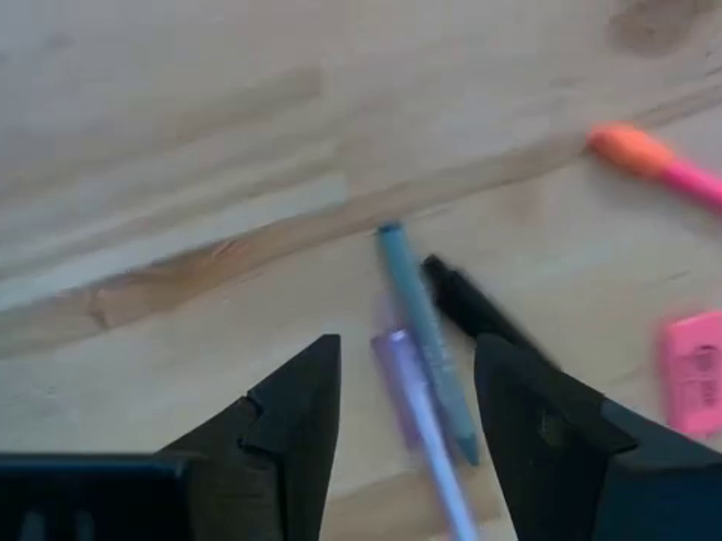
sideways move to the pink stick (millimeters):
89 right
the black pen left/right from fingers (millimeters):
20 right
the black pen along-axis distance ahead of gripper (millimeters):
46
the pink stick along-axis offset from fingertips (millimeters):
61
